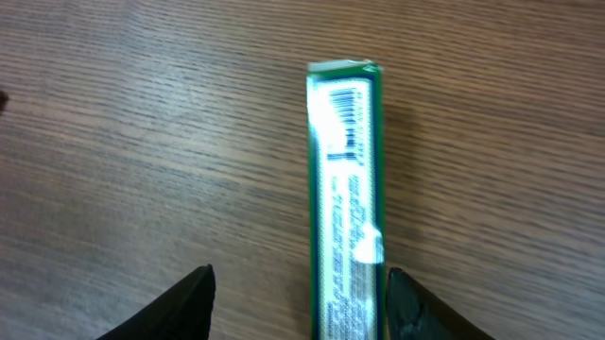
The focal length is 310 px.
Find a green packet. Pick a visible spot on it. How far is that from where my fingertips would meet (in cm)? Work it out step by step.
Where the fingertips would meet: at (298, 281), depth ≈ 9.5 cm
Green packet: at (343, 80), depth ≈ 9.8 cm
Forward = object depth − fingertip depth = 9.8 − 9.5 = 0.3 cm
Right of the fingertips ≈ 1.4 cm
Down from the fingertips ≈ -6.3 cm
Total distance = √(forward² + right² + down²) = √(0.3² + 1.4² + (-6.3)²) = 6.5 cm
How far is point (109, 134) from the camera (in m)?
0.151
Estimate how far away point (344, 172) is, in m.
0.096
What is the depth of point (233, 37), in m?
0.144
